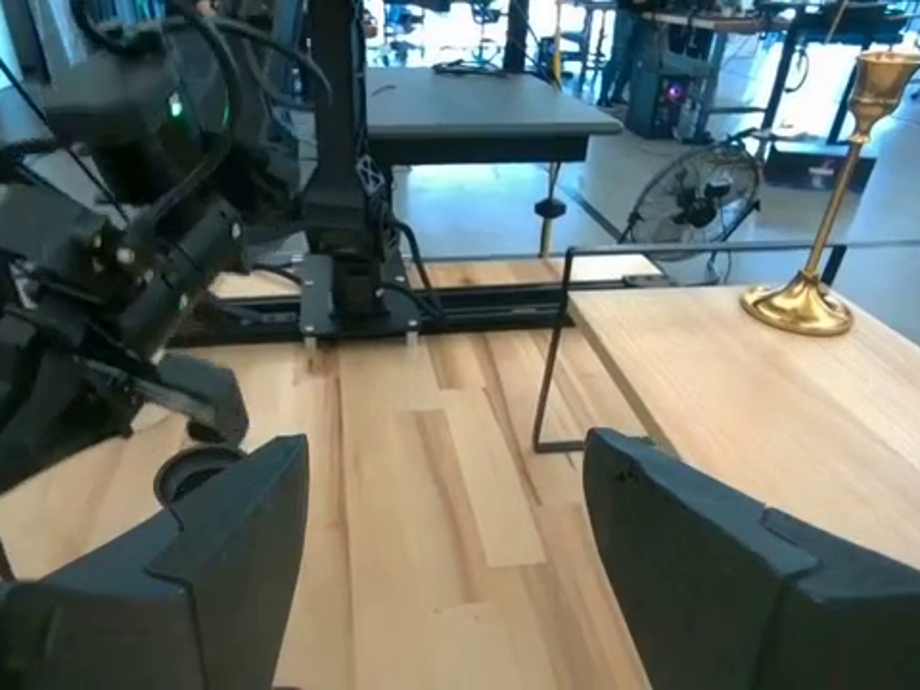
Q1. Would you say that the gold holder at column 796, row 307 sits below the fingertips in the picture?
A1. No.

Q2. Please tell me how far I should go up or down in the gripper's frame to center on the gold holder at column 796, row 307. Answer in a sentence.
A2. You'd move 6.2 centimetres down.

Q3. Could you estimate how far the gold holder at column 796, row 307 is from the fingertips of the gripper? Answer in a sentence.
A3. The gold holder is 39.2 centimetres away.

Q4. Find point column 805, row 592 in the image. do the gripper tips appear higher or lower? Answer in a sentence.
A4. The gripper tips are higher in the image.

